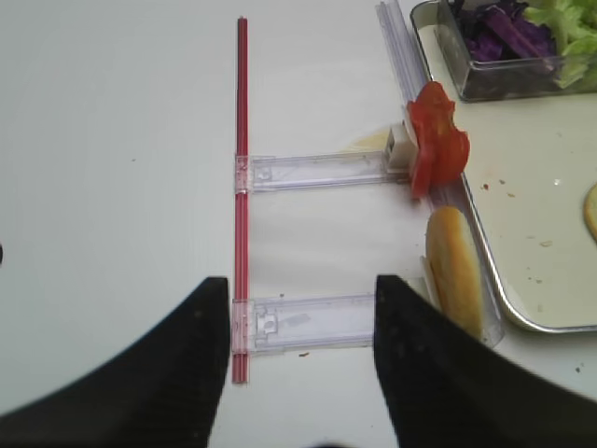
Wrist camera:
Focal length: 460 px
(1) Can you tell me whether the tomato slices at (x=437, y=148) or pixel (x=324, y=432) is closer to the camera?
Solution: pixel (x=324, y=432)
